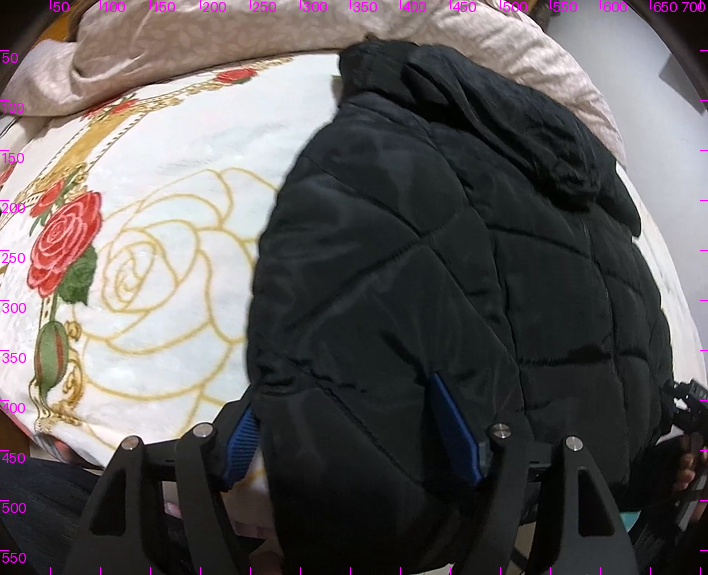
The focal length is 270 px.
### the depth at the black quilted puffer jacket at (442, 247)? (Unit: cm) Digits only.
12.3

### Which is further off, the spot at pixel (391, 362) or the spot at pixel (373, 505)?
spot at pixel (391, 362)

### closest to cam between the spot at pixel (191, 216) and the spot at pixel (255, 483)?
spot at pixel (255, 483)

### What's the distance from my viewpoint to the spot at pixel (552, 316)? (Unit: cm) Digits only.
13.5

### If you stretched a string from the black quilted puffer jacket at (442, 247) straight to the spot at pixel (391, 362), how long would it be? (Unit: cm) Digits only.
6.1

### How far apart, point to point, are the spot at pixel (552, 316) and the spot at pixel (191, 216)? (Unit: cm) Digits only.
23.0

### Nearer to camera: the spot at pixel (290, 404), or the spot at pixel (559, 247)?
spot at pixel (290, 404)

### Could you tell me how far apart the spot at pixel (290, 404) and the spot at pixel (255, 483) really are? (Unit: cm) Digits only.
4.8

